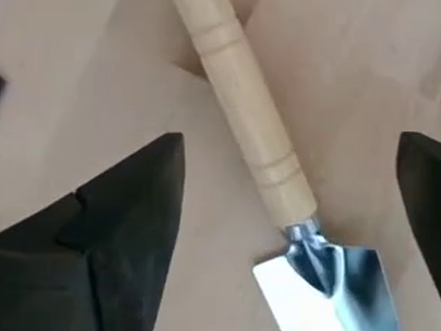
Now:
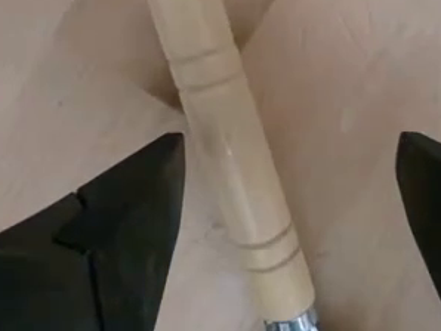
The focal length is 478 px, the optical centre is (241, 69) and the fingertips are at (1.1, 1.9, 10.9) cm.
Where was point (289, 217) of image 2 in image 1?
[290, 143]
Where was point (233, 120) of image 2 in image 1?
[240, 72]
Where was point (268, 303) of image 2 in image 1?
[279, 210]
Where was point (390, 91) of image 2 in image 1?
[359, 46]
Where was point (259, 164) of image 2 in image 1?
[263, 106]
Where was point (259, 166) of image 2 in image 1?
[263, 107]
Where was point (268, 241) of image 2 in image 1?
[276, 161]
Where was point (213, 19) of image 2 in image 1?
[218, 1]
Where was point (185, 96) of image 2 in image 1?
[205, 59]
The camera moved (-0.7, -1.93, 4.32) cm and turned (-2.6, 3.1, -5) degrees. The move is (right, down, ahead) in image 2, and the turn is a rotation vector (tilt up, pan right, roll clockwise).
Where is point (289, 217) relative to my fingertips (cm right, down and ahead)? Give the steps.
In image 1: (290, 143)
Lens distortion: small
Without the rotation = (290, 143) rotated by (2.6, -3.1, 5) degrees = (258, 124)
Shift in y = 124 - 217 = -93 px
Pixels from centre = 124 - 69 = 55 px
Depth = (focal length * move down - pixels from centre * move ahead) / shift = (478 * (-1.93) - 55 * 4.32) / (-93) = (-922.54 - 237.6) / (-93) = -1160.14 / (-93) = 12.5 cm
Right of the camera = (x - centre x) * depth / focal length = (289 - 241) * 12.5 / 478 = 1.3 cm
Down from the camera = (y - centre y) * depth / focal length = (217 - 69) * 12.5 / 478 = 3.9 cm
From the fingertips = (right, down, depth) - fingertips = (1.3, 3.9, 12.5) - (1.1, 1.9, 10.9) = (0.2, 2.0, 1.6) cm
Would the fingertips close on that exact spot? no
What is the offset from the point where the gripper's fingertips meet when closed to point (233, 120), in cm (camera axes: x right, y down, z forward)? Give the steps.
In image 1: (240, 72)
Lens distortion: small
Without the rotation = (240, 72) rotated by (2.6, -3.1, 5) degrees = (215, 49)
Shift in y = 49 - 120 = -71 px
Pixels from centre = 49 - 69 = -20 px
Depth = (focal length * move down - pixels from centre * move ahead) / shift = (478 * (-1.93) - (-20) * 4.32) / (-71) = (-922.54 - (-86.4)) / (-71) = -836.14 / (-71) = 11.8 cm
Right of the camera = (x - centre x) * depth / focal length = (233 - 241) * 11.8 / 478 = -0.2 cm
Down from the camera = (y - centre y) * depth / focal length = (120 - 69) * 11.8 / 478 = 1.3 cm
From the fingertips = (right, down, depth) - fingertips = (-0.2, 1.3, 11.8) - (1.1, 1.9, 10.9) = (-1.3, -0.6, 0.9) cm
Would the fingertips close on that exact spot? maybe
